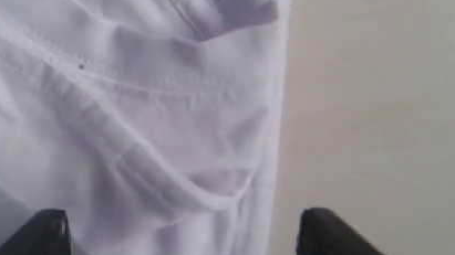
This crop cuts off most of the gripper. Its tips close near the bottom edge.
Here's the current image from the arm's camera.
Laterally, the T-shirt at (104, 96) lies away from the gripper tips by 2.4 centimetres left.
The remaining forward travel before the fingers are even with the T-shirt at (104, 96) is 5.0 centimetres.
